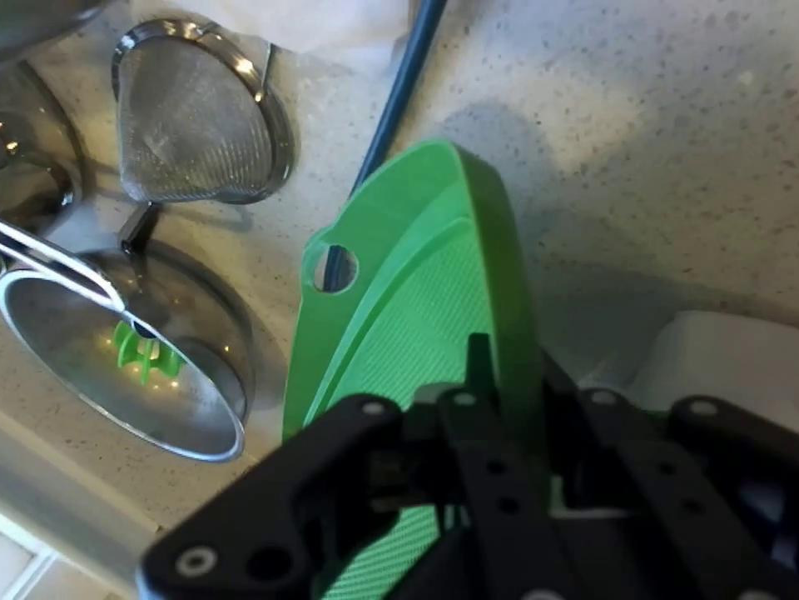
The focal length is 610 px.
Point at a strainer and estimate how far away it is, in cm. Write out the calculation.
Pixel: (205, 136)
Opposite edges: (117, 111), (284, 111)
Apparent size = 284 - 117 = 167 px
Actual size: about 7.5 cm
Distance from the camera = focal length * actual size / apparent size = 610 * 7.5 / 167 = 27.4 cm
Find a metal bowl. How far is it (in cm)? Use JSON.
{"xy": [183, 411], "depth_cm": 47.0}
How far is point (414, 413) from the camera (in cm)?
13.0
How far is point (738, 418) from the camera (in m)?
0.120
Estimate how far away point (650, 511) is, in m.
0.091
